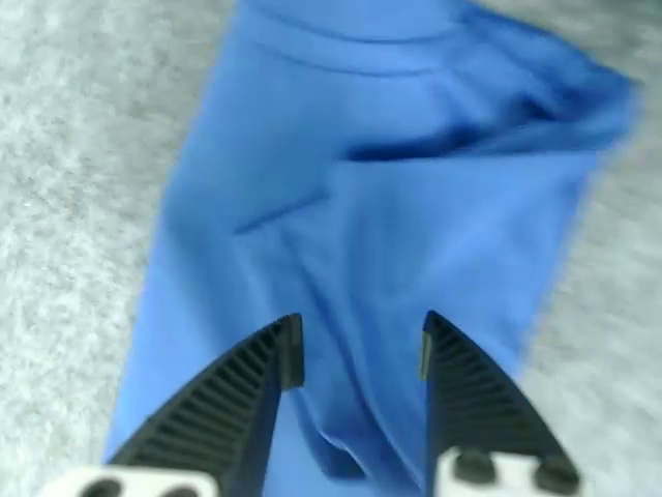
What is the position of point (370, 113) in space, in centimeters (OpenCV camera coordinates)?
(1.2, -4.1, 14.1)

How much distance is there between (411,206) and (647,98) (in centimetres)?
7.7

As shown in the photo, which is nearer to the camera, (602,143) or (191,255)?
(602,143)

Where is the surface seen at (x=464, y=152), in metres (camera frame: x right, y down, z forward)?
(0.040, -0.028, 0.136)

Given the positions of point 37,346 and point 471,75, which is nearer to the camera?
point 471,75

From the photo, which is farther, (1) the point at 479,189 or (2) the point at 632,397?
(2) the point at 632,397

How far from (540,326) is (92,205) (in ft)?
0.528

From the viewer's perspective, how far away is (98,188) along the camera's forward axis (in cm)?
16.6

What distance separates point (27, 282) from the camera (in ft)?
0.581

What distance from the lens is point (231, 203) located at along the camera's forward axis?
0.151m

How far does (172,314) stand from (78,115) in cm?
7.6

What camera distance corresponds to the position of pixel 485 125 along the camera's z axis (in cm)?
13.7

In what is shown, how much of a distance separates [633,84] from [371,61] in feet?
0.251

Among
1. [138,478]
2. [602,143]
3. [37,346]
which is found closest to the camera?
[138,478]

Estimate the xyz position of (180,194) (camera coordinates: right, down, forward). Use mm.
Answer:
(-52, -19, 162)

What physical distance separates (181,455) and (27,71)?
0.148 meters

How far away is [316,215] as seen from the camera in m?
0.147

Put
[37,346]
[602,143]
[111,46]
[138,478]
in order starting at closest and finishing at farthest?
[138,478]
[602,143]
[111,46]
[37,346]

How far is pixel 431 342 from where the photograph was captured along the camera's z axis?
0.120 m

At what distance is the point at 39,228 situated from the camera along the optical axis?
172 millimetres

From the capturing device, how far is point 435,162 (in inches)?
5.39

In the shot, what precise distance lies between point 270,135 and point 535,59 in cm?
8.2

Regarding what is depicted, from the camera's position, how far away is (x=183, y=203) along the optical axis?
0.531 ft
